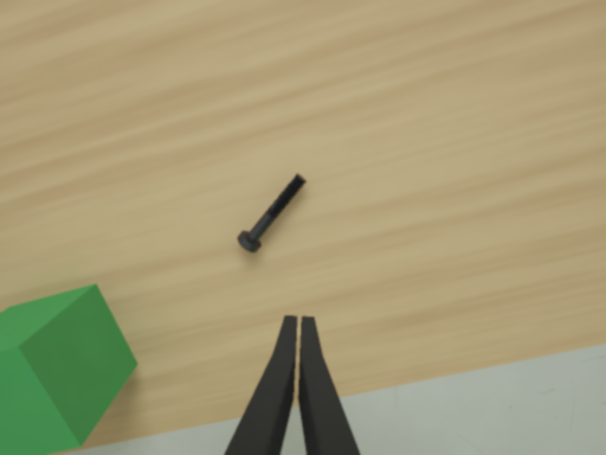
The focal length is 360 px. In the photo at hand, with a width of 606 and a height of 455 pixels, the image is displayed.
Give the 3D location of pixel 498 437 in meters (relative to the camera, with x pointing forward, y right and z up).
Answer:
(0.171, 0.093, -0.100)

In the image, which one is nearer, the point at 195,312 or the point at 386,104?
the point at 386,104

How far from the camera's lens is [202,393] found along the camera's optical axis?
0.548ft

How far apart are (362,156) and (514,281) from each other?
0.080 m

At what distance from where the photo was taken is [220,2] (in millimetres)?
117

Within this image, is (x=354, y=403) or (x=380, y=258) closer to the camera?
(x=380, y=258)

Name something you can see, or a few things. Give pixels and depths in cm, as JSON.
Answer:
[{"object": "cube", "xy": [58, 370], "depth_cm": 12.2}, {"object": "bolt", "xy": [270, 215], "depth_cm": 13.1}]

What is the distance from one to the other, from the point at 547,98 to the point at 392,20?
60 mm

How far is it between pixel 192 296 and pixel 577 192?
15.4 cm

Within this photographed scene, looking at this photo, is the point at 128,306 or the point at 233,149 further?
the point at 128,306

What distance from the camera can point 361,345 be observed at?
156 mm

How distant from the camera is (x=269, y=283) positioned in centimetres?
14.8

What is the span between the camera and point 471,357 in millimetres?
156

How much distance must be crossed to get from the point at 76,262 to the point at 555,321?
200 millimetres

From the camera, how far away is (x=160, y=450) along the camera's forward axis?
179mm

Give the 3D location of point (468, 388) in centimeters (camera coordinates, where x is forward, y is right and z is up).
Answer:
(16.2, 7.4, -7.2)

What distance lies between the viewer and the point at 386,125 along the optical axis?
127 millimetres

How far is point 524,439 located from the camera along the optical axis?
0.559 ft
